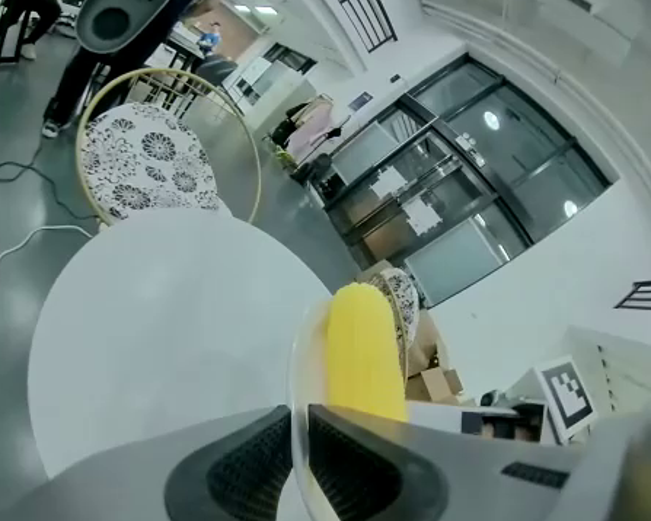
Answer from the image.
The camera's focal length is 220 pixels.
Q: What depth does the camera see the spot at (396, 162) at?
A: about 3.938 meters
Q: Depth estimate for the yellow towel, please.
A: not found
